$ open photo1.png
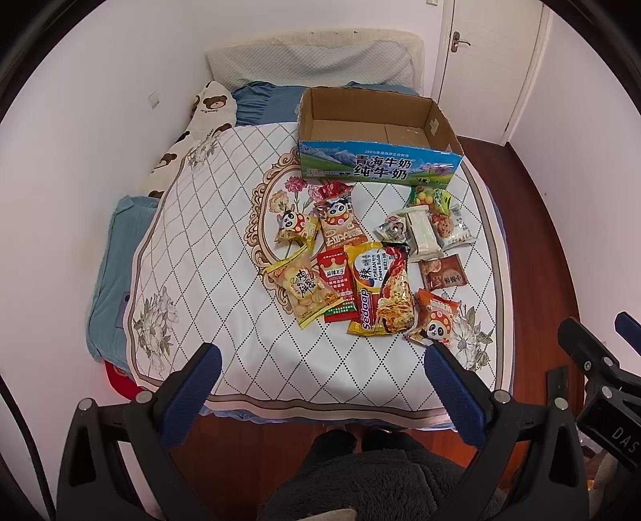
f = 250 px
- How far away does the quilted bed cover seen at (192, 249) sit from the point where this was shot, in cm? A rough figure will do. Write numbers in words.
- fifty centimetres
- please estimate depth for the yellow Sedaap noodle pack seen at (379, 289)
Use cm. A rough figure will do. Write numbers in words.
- forty-two centimetres
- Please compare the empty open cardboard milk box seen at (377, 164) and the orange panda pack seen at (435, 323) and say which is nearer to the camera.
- the orange panda pack
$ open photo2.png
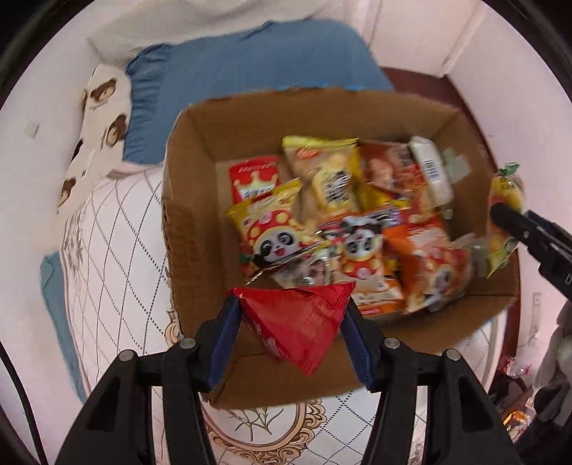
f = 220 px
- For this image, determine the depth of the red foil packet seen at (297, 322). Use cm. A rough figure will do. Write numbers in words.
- ten centimetres
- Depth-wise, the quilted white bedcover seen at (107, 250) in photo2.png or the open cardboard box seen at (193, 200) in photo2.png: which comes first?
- the open cardboard box
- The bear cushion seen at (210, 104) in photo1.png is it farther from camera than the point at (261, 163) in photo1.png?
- yep
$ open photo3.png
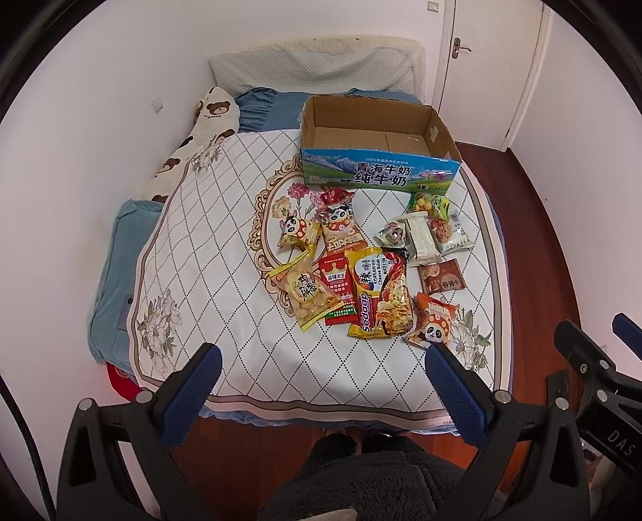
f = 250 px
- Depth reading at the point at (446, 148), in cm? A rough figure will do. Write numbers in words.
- forty-nine centimetres
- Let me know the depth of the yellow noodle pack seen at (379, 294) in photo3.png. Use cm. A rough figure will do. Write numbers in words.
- forty-three centimetres
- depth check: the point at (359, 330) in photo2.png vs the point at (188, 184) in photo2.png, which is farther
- the point at (188, 184) in photo2.png
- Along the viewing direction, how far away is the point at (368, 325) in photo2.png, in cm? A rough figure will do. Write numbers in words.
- nine centimetres
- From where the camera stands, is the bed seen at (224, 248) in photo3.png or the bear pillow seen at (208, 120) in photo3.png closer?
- the bed
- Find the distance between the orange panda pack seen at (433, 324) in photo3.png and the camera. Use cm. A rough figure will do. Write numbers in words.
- thirty-nine centimetres
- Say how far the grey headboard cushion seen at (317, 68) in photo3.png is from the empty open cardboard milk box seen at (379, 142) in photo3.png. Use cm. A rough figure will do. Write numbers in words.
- one hundred twenty-two centimetres
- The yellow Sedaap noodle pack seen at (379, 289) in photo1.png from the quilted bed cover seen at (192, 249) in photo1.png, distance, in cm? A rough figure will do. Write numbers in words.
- forty-one centimetres
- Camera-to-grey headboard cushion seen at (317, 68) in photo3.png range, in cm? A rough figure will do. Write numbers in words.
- one hundred twenty-three centimetres
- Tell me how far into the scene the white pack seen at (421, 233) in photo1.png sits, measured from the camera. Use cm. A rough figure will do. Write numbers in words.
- forty-four centimetres
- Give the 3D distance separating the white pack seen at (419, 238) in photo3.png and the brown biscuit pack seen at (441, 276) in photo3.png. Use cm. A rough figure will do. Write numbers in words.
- nine centimetres
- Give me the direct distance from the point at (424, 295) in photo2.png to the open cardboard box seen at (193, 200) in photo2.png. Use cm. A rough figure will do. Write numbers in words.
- twenty-four centimetres
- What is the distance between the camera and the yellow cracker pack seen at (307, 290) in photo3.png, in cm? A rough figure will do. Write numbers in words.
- forty-five centimetres
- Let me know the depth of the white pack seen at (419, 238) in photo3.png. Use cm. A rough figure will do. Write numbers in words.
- forty-six centimetres
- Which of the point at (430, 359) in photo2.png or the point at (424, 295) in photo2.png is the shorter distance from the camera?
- the point at (430, 359) in photo2.png
